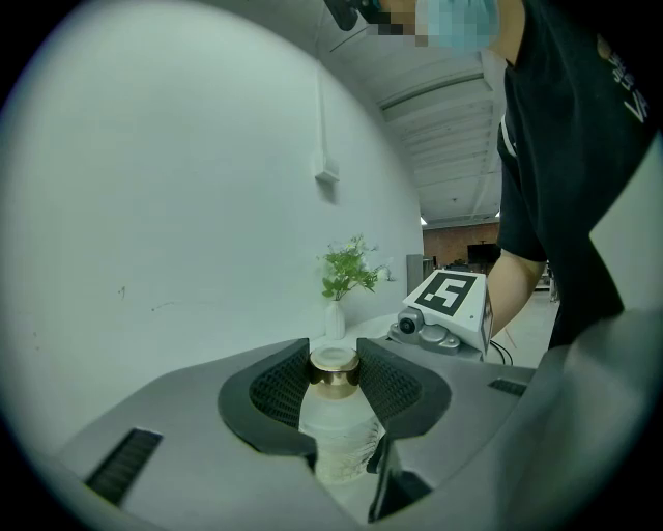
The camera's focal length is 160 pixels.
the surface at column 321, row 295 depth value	53 centimeters
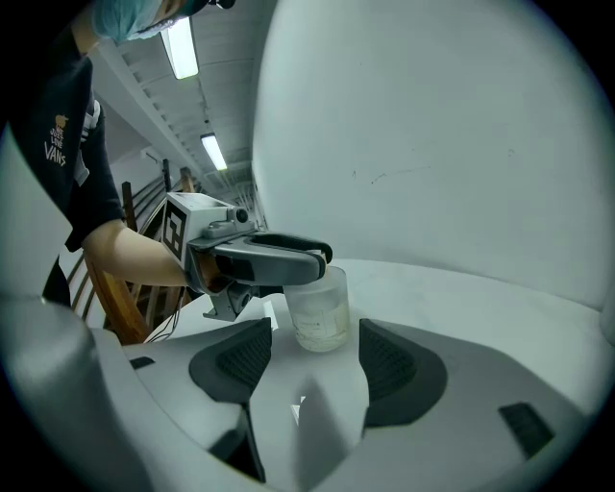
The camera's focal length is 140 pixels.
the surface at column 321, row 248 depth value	16 centimeters
